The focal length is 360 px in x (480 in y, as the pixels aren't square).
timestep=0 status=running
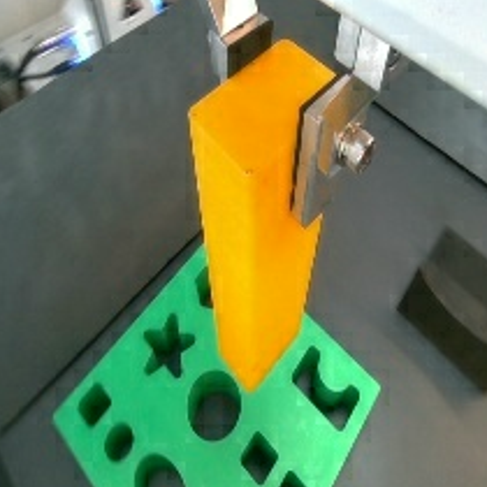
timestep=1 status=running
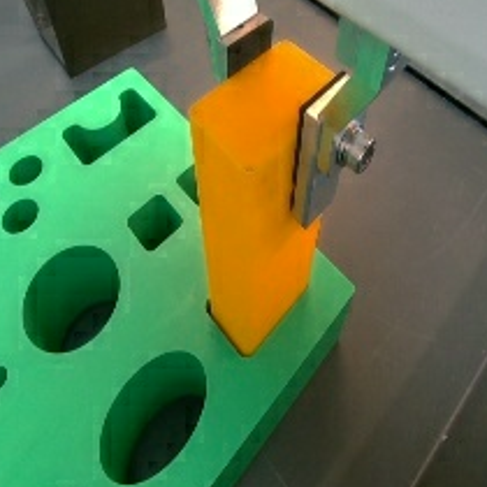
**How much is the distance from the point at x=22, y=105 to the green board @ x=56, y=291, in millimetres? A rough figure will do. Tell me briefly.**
Best guess: 211 mm.

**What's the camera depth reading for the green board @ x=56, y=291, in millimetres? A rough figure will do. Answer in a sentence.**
It's roughly 227 mm from the lens.

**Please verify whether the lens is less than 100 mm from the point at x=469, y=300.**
Nope

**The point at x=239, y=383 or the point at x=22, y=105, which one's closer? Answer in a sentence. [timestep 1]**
The closer one is the point at x=239, y=383.

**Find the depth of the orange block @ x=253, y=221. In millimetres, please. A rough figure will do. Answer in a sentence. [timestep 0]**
I'd estimate 131 mm.

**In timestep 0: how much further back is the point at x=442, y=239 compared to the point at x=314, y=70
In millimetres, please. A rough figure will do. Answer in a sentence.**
The point at x=442, y=239 is farther by 326 mm.

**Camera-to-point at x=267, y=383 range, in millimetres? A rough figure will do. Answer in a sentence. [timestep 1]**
It's roughly 180 mm from the lens.

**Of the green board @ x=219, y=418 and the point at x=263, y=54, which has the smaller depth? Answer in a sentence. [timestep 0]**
The point at x=263, y=54 is closer.

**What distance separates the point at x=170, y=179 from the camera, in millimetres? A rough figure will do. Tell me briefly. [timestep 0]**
About 467 mm.

